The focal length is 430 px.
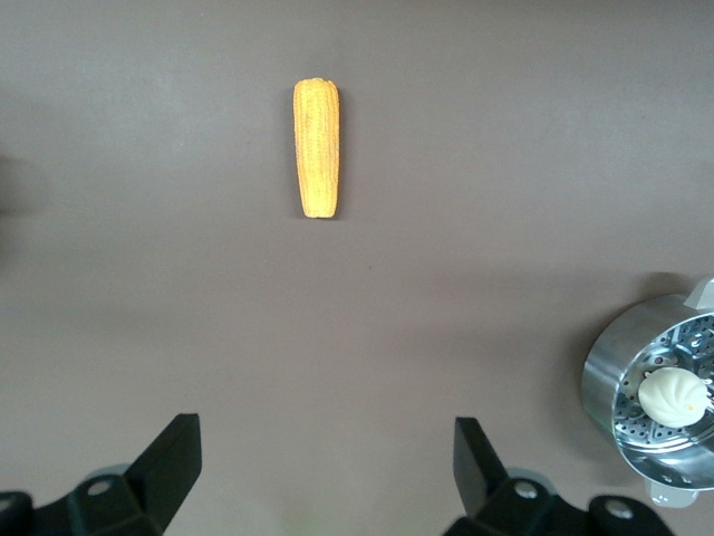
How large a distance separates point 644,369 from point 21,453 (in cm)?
88.9

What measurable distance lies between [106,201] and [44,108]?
0.13 metres

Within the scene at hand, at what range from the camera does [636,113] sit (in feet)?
1.70

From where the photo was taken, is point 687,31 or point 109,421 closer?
point 687,31

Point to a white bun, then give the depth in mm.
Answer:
(672, 396), 552 mm

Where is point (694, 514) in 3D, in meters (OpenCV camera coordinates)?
(0.500, 0.365, 0.642)

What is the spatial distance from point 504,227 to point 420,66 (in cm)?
22.1

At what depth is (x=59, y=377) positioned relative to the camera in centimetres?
59.0

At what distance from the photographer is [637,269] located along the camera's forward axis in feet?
1.84

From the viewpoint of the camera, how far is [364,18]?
0.49m

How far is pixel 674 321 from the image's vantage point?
0.50 meters

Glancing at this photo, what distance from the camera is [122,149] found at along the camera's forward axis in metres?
0.52

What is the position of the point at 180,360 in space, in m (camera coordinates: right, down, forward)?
(-0.245, 0.123, 0.585)

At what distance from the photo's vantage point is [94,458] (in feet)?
2.03

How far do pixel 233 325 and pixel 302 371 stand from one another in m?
0.11

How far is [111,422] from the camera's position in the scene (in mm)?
606

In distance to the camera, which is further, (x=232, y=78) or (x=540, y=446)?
(x=540, y=446)

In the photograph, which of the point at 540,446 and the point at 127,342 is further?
the point at 540,446
